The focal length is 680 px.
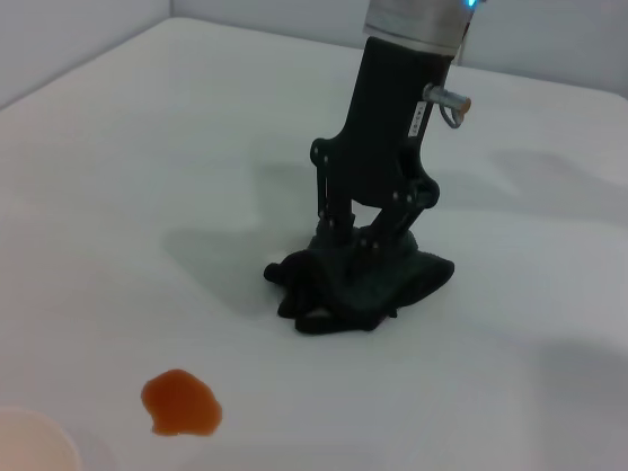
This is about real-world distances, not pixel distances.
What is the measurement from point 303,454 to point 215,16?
0.696m

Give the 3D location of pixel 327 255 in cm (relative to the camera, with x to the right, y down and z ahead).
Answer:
(0.9, 1.3, 43.3)

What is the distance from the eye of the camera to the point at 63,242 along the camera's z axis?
1.567 feet

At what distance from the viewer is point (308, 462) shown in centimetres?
34.6

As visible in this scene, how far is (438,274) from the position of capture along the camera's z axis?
1.530 feet

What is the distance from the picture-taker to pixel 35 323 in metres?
0.409

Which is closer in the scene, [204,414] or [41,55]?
[204,414]

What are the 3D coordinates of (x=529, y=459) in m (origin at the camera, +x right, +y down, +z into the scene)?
(0.112, 0.117, 0.364)

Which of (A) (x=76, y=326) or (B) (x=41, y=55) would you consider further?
(B) (x=41, y=55)

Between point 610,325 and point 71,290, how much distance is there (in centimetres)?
35.3

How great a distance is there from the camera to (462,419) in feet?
1.249

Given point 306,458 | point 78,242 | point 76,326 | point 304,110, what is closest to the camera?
point 306,458

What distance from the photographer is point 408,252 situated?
1.536ft

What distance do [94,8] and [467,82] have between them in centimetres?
43.0

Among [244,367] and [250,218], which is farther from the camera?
[250,218]

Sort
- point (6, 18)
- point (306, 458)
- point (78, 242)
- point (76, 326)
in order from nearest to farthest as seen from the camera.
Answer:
point (306, 458) → point (76, 326) → point (78, 242) → point (6, 18)

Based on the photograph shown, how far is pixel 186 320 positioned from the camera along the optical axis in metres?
0.425

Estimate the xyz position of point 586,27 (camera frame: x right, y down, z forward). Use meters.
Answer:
(0.315, -0.241, 0.805)

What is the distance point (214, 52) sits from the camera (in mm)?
822

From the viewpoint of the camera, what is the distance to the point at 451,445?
0.365 metres

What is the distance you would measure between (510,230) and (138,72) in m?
0.432

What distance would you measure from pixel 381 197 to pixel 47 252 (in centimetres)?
23.0

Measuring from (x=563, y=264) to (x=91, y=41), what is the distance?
540 millimetres
